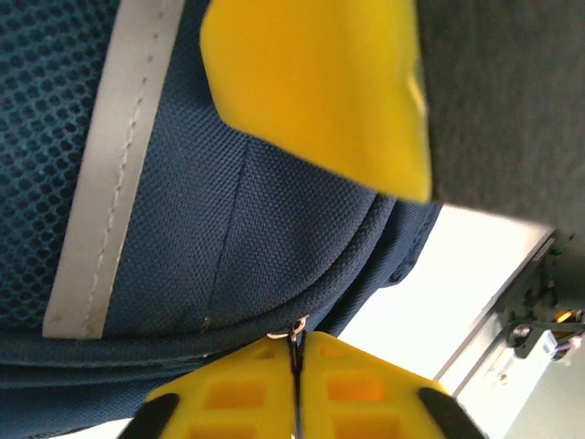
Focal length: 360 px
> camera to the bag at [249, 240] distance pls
7.9 centimetres
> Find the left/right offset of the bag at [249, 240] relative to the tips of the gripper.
1.1 centimetres left
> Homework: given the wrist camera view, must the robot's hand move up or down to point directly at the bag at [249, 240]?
up
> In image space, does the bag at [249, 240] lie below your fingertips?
no
